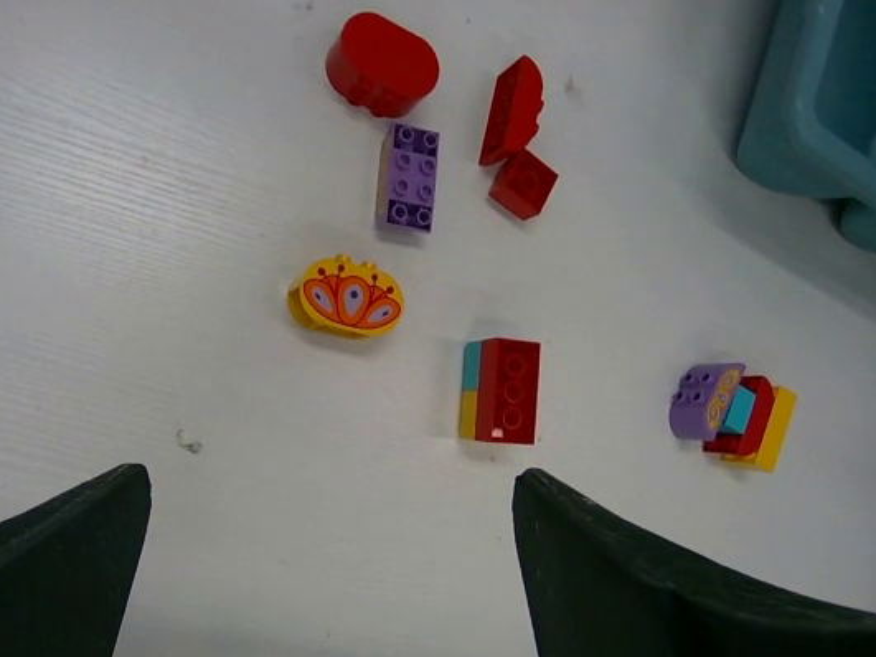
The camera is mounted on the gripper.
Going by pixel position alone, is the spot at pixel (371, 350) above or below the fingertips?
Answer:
above
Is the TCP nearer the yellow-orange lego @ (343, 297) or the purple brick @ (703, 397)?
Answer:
yellow-orange lego
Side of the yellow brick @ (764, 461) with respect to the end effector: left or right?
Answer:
right
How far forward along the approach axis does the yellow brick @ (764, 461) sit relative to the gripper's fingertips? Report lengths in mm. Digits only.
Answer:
188
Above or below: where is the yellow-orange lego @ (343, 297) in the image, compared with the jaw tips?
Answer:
above
